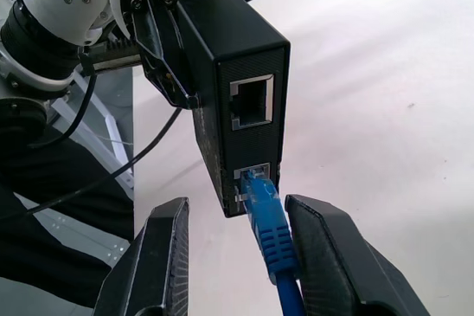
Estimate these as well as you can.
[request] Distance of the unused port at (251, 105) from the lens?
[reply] 9.5cm
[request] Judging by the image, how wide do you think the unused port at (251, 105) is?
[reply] 1.2cm
